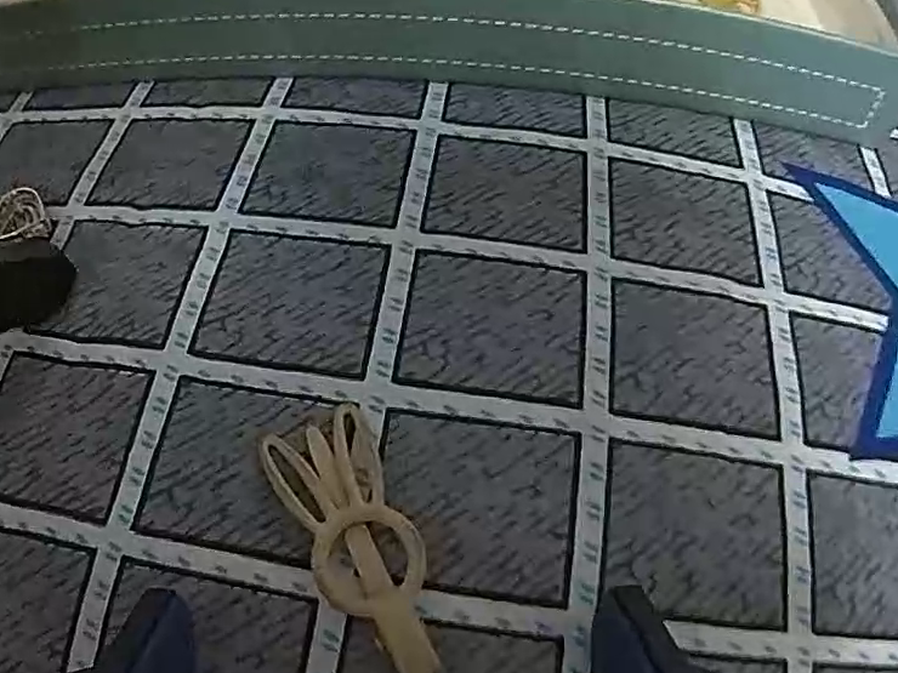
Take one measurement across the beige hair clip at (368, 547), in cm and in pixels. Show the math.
Physical span ≈ 1.9 cm
Opposite edges: (314, 574), (414, 526)
Span in the image = √((414 − 314)² + (574 − 526)²) = 111 px
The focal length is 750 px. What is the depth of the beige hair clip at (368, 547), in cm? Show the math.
Depth = focal length × physical span ÷ span in the image = 750 × 1.9 ÷ 111 = 12.8 cm
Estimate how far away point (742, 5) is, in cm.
19.6
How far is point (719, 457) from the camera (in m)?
0.14
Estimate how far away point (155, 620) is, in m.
0.10
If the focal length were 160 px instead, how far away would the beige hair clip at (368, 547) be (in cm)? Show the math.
Depth = focal length × physical span ÷ span in the image = 160 × 1.9 ÷ 111 = 2.7 cm
